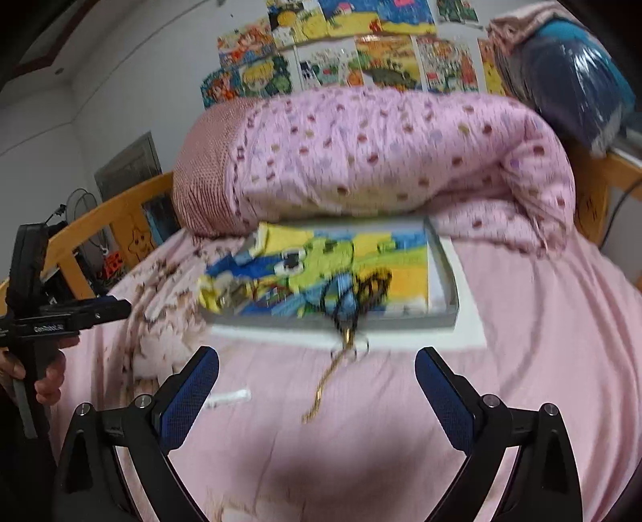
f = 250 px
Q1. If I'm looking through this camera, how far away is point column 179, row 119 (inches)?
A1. 40.5 inches

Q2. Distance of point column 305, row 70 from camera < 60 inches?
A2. Yes

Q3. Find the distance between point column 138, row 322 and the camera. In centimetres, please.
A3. 34.7 centimetres

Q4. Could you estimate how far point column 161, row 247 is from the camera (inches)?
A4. 22.6 inches

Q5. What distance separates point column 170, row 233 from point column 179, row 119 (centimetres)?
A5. 89.1 centimetres

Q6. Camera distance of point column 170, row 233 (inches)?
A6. 64.2 inches

